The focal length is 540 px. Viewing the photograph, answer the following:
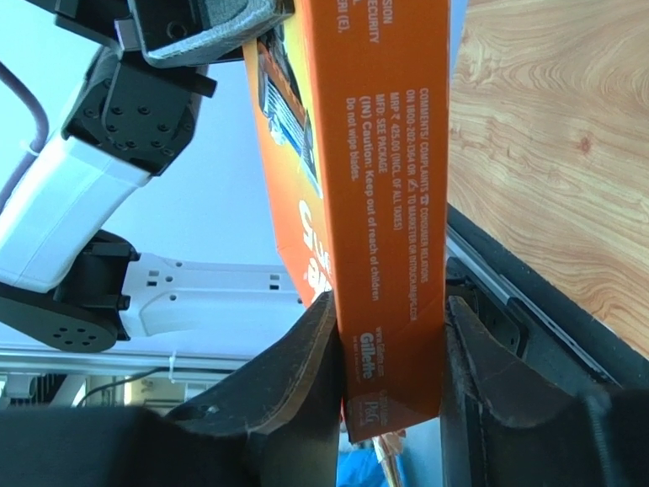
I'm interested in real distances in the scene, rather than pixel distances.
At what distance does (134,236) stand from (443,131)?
2.674 feet

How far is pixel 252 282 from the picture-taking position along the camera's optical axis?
19.76 inches

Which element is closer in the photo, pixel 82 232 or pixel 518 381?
pixel 518 381

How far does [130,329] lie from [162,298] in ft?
0.130

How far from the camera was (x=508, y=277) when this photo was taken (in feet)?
1.707

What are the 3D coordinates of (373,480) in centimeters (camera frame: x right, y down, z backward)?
(6.9, 32.9, -74.8)

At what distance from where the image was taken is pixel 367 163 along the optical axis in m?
0.096

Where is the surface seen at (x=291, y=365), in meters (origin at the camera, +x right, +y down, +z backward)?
(-0.005, 0.021, -0.095)

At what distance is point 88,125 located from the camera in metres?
0.318

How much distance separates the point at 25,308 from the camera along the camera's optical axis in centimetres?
44.5

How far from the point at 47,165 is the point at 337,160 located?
0.311m

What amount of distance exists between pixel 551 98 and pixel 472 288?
20.5cm

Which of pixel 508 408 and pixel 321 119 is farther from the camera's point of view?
pixel 321 119

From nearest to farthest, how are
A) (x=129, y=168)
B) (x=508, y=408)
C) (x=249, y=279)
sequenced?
(x=508, y=408)
(x=129, y=168)
(x=249, y=279)

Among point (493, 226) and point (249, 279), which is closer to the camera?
point (249, 279)

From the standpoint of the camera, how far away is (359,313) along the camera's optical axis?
0.111 metres

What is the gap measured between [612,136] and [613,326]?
138 mm

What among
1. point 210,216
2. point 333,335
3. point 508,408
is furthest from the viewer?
point 210,216

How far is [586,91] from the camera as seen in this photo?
40.9 cm

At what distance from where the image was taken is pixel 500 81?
0.568 m

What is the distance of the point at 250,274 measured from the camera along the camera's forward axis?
20.03 inches

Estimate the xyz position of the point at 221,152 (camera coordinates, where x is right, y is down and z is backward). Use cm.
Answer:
(-14.4, -13.0, -80.3)

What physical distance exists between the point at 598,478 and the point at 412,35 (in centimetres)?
7.2
